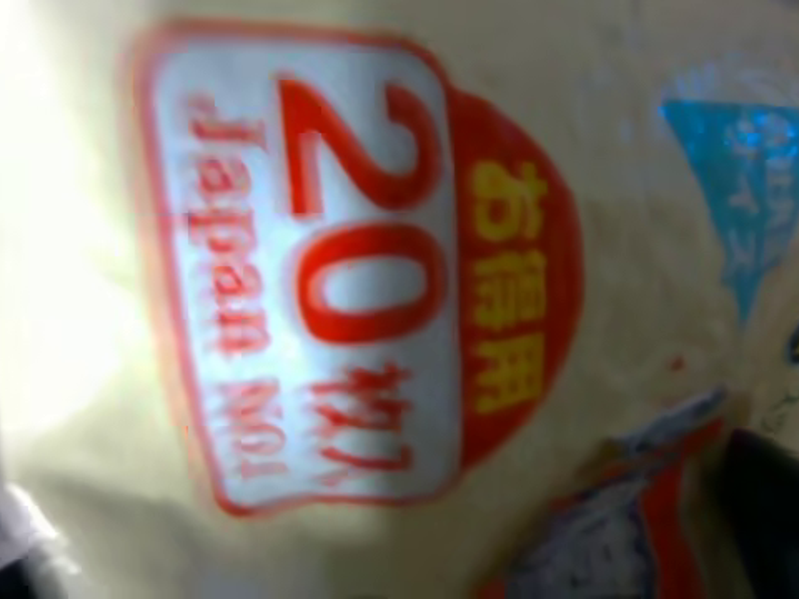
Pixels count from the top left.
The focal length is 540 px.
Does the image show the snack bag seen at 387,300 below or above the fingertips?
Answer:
above
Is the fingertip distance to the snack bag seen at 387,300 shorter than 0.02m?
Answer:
no
